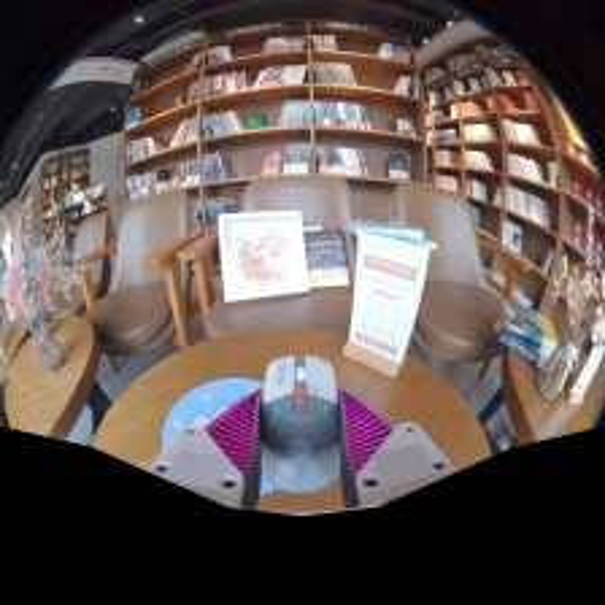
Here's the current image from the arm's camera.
- What depth would a depth sensor at the camera report for the point at [133, 144]?
- 1298 mm
- What's the camera depth reading for the point at [109, 333]?
- 593 mm
- distance from camera to the point at [255, 401]?
- 123 mm
- Quick one: depth of the point at [387, 209]?
- 1908 mm
- I need to know which is nearer the camera, the point at [144, 239] or the point at [479, 363].
- The point at [144, 239]
- Would the point at [419, 176] be more than 860 mm from the camera in this shot? Return a boolean.
- True
